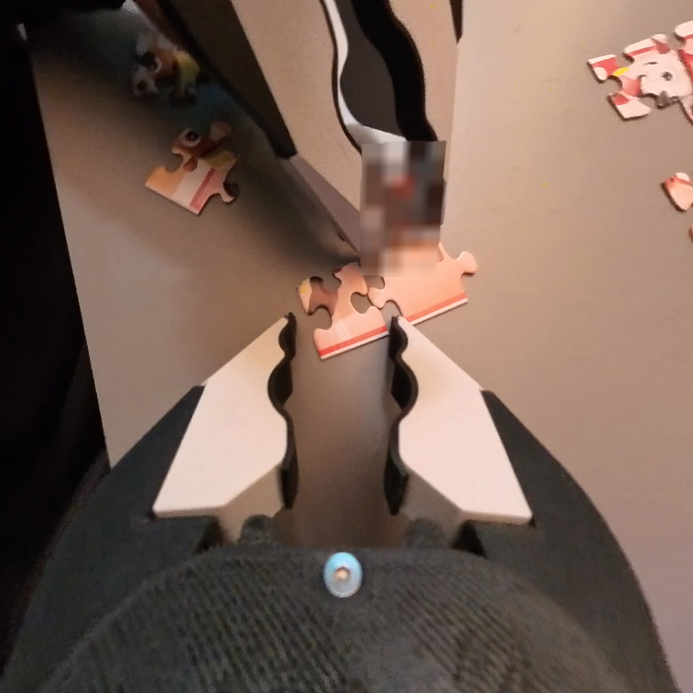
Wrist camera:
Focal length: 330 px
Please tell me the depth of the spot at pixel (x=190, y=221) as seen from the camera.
16.4 centimetres
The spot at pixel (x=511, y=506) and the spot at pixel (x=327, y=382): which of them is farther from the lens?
The spot at pixel (x=327, y=382)
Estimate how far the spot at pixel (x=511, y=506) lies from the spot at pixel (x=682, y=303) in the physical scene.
16.6 centimetres
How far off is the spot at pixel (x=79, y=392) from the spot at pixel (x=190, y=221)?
12.1 centimetres
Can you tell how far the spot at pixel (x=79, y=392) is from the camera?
19.0 centimetres
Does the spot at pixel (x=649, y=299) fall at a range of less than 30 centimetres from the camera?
Yes
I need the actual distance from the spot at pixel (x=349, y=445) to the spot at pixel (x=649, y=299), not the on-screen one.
15.8 centimetres
